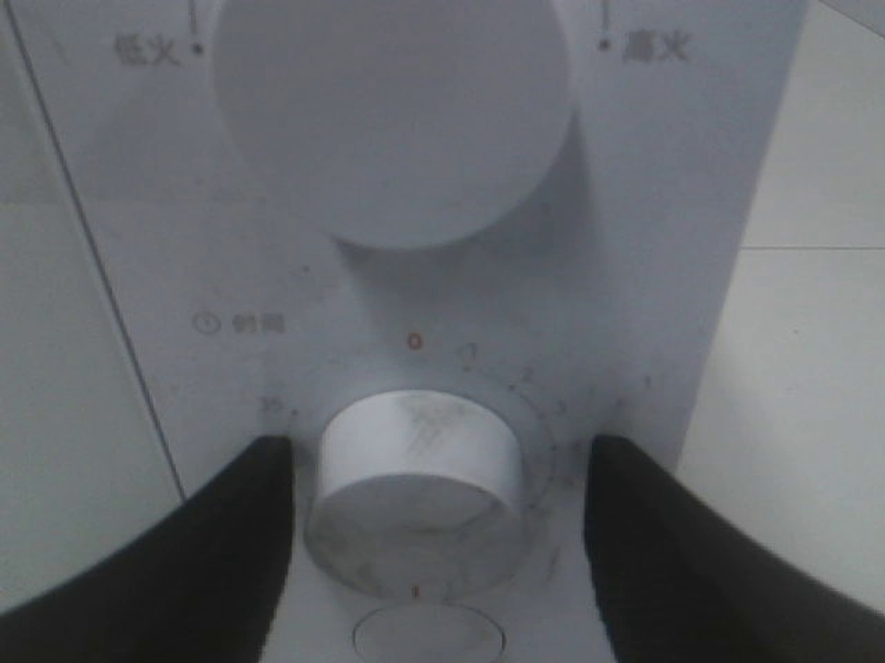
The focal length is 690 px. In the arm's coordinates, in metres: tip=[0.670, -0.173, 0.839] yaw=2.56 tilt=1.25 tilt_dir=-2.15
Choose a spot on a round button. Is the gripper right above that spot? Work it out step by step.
Round button: pixel (397, 123)
Going straight down, the gripper lands at: (444, 483)
Gap right in the image ≈ -0.006 m
Gap up in the image ≈ -0.006 m, after correcting for the viewing angle (in raw pixels, the point is above the landing spot)
Image right, in the arm's axes = (cos(yaw), sin(yaw)) = (cos(2.56), sin(2.56)) = (-0.836, 0.549)
Image up, in the arm's axes = (-sin(yaw), cos(yaw)) = (-0.549, -0.836)
Move = gap right × image right + gap up × image up = -0.006 × (-0.836, 0.549) + (-0.006) × (-0.549, -0.836) = (0.008, 0.002) m
Target = tip + move = (0.670, -0.173) + (0.008, 0.002) = (0.678, -0.171) m
Length of the move = √(0.008² + 0.002²) = 0.008 m
Lined up (within 0.02 m)? 0.008 < 0.02, so yes
